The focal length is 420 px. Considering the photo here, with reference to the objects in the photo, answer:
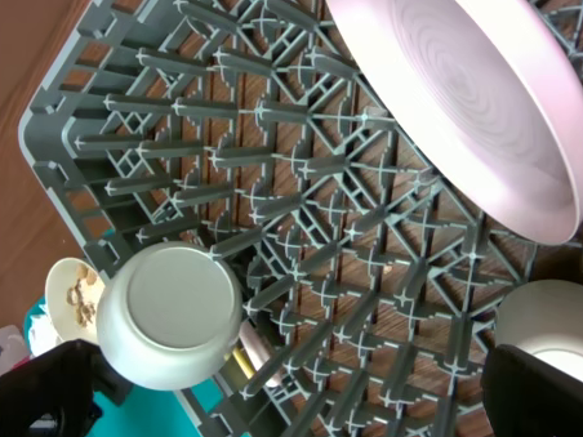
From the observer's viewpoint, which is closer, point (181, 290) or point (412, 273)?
point (412, 273)

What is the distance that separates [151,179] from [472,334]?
31.8 cm

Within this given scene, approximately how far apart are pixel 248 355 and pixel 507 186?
0.867ft

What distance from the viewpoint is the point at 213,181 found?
0.426 metres

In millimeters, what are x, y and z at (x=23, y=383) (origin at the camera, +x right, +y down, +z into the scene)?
(-46, 29, 72)

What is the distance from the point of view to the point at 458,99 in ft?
0.935

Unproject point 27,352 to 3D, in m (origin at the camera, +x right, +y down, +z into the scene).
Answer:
(-0.393, 0.200, 0.617)

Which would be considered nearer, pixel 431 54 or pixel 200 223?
pixel 431 54

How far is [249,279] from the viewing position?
0.407m

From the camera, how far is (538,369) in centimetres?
7.9

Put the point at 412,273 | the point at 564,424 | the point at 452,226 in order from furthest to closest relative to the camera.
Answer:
the point at 452,226, the point at 412,273, the point at 564,424

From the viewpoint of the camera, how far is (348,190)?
353 mm

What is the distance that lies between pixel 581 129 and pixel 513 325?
14.8cm

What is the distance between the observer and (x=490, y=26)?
0.126m

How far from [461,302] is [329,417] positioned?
0.448 feet

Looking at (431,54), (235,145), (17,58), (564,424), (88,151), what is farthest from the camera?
(17,58)

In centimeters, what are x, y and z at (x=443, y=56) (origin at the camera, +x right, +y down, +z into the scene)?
(9.9, -10.6, 27.2)

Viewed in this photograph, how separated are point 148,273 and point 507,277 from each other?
0.277 meters

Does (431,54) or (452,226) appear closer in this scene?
(431,54)

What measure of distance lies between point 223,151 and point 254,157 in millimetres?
34

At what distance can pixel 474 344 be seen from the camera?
33.6 cm

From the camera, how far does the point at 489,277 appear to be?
12.60 inches

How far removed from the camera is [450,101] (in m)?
0.289
